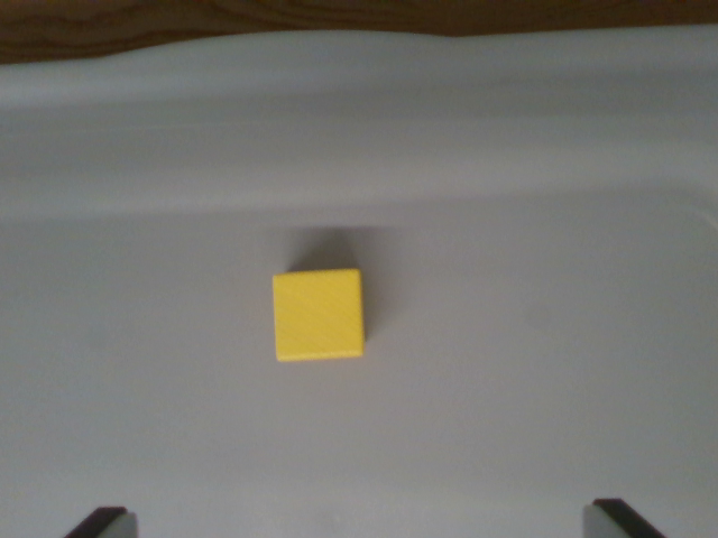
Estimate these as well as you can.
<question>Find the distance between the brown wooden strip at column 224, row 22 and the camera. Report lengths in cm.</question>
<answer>Estimated at 38.8 centimeters.</answer>
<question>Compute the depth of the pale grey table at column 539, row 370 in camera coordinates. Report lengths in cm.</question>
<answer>I'd say 38.2 centimeters.</answer>
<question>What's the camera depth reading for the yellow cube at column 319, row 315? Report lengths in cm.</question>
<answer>It's about 33.8 centimeters away.</answer>
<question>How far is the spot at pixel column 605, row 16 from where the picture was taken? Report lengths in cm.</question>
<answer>Roughly 37.6 centimeters from the viewpoint.</answer>
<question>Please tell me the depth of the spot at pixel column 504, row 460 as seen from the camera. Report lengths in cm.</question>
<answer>The depth is 38.3 centimeters.</answer>
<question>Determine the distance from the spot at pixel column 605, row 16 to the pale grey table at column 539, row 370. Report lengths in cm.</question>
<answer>Somewhere around 19.7 centimeters.</answer>
